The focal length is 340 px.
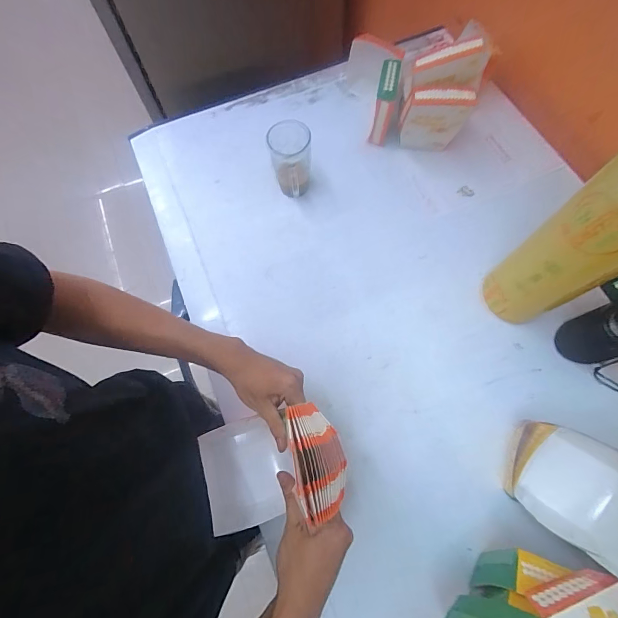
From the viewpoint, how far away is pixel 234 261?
0.65 m

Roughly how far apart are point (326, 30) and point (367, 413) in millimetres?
1499

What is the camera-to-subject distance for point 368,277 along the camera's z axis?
2.077 ft

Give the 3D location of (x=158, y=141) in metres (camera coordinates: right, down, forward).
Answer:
(-0.333, -0.373, 0.760)

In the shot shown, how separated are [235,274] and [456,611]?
22.16 inches

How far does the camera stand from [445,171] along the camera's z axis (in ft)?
2.30

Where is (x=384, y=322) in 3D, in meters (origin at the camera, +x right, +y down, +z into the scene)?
(0.134, 0.023, 0.603)

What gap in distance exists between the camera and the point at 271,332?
1.961 feet

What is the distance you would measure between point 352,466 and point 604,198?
18.14 inches

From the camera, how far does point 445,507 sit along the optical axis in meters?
0.51

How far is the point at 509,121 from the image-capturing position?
731 millimetres

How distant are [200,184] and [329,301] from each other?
0.37 m

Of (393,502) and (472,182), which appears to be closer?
(393,502)

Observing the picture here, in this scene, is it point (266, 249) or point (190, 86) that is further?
point (190, 86)

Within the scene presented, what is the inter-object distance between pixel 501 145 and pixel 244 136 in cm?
55.5

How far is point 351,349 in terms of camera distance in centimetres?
58.8

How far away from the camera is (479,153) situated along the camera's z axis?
71.4cm

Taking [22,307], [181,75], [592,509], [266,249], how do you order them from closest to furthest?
[22,307] → [592,509] → [266,249] → [181,75]

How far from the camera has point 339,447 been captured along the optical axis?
0.36 metres

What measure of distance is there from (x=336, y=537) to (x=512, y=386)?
380 mm

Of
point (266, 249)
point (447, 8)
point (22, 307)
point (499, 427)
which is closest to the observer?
point (22, 307)

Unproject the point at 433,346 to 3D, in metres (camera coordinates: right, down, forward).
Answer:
(0.214, 0.064, 0.588)

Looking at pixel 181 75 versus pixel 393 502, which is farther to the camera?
pixel 181 75
